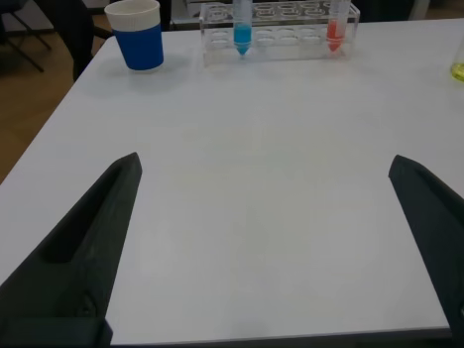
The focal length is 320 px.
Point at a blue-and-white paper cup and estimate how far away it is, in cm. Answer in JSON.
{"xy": [130, 25], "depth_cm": 44.5}
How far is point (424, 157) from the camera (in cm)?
33.8
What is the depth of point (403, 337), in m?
0.21
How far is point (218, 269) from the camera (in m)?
0.25
